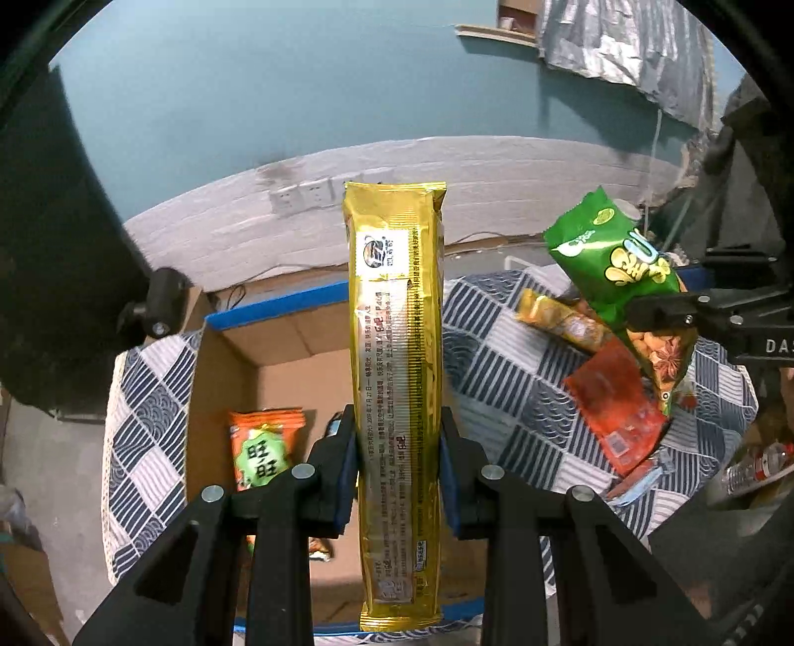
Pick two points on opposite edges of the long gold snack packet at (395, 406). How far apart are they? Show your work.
True size: about 2.9 cm
Opposite edges: (353, 406), (441, 407)
Size in the image = sqrt((441 - 353)^2 + (407 - 406)^2) = 88 px
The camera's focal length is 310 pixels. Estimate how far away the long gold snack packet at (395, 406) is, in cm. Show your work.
Distance = focal length * true size / size in the image = 310 * 2.9 / 88 = 10.2 cm
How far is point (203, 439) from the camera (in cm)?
23.1
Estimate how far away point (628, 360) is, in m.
0.287
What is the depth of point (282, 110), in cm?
53.1
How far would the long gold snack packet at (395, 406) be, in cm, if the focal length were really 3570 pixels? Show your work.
Distance = focal length * true size / size in the image = 3570 * 2.9 / 88 = 117.6 cm
